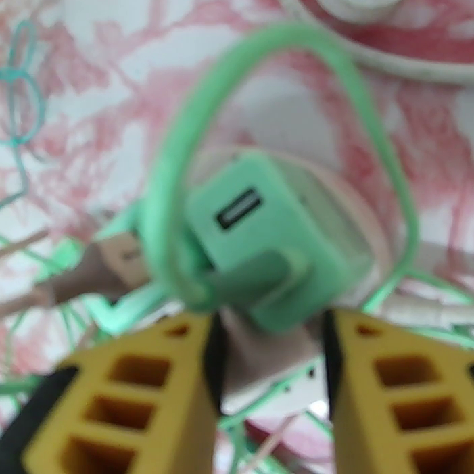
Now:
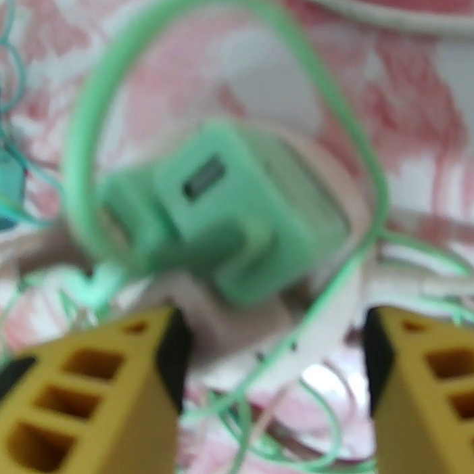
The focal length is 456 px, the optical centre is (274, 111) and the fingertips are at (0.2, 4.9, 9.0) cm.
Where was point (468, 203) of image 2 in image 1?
out of view
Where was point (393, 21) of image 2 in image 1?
[420, 70]
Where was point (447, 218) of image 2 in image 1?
[463, 261]
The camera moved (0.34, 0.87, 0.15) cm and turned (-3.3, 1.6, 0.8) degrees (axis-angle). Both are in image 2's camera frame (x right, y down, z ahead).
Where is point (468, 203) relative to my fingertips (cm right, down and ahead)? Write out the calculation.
Match in image 1: out of view, so can't triangulate
Depth by eye ≈ 15.0 cm
Right of the camera ≈ 7.0 cm
Down from the camera ≈ 3.3 cm
From the fingertips = (right, down, depth) − fingertips = (7.0, 3.3, 15.0) − (0.2, 4.9, 9.0) = (6.8, -1.6, 6.0) cm
Between the fingers? no
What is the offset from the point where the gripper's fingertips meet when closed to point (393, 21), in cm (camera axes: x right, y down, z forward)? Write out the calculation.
Match in image 1: (420, 70)
Lens distortion: too large to triangulate
Depth by eye ≈ 16.1 cm
Right of the camera ≈ 4.4 cm
Down from the camera ≈ -3.3 cm
From the fingertips = (right, down, depth) − fingertips = (4.4, -3.3, 16.1) − (0.2, 4.9, 9.0) = (4.2, -8.2, 7.1) cm
Between the fingers? no
